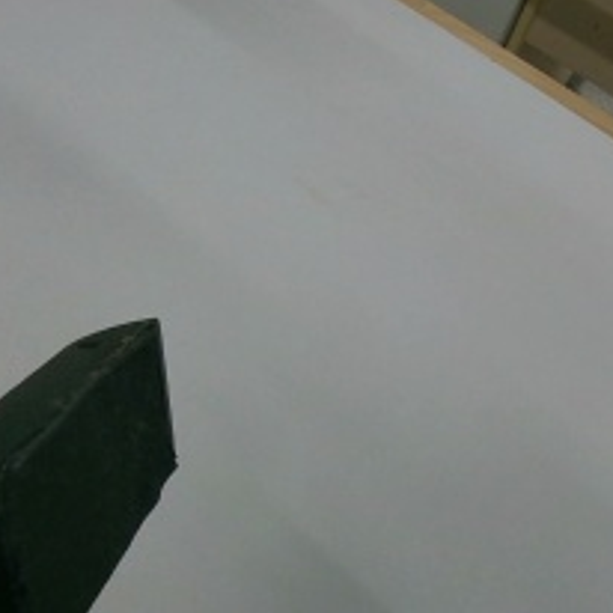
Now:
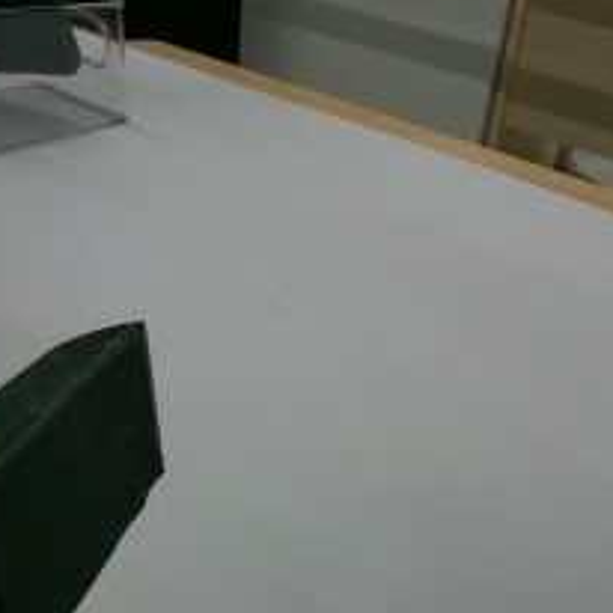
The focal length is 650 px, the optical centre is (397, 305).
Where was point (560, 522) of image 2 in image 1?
[595, 489]
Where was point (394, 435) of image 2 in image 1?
[438, 367]
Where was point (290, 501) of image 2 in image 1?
[330, 419]
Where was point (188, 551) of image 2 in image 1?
[224, 457]
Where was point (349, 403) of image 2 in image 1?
[394, 322]
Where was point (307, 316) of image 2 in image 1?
[353, 217]
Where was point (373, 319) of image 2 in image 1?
[421, 235]
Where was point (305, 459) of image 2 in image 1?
[347, 376]
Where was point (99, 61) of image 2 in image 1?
out of view
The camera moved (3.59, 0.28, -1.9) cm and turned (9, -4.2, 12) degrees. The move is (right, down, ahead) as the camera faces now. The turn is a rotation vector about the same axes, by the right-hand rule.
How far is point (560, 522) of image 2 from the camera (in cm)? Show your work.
In image 1: (595, 489)
Lens distortion: small
With the camera's turn undone = (595, 489) rotated by (-9, 4.2, -12) degrees = (709, 556)
Shift in x = 709 - 560 = 149 px
Pixels from centre = 709 - 397 = 312 px
Depth = (focal length × move right - pixels from centre × move ahead) / shift = (650 × 3.59 - 312 × (-1.9)) / 149 = (2333.5 - (-592.8)) / 149 = 2926.3 / 149 = 19.6 cm
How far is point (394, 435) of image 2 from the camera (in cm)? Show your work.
In image 1: (438, 367)
Lens distortion: small
With the camera's turn undone = (438, 367) rotated by (-9, 4.2, -12) degrees = (511, 457)
Shift in x = 511 - 394 = 117 px
Pixels from centre = 511 - 397 = 114 px
Depth = (focal length × move right - pixels from centre × move ahead) / shift = (650 × 3.59 - 114 × (-1.9)) / 117 = (2333.5 - (-216.6)) / 117 = 2550.1 / 117 = 21.8 cm
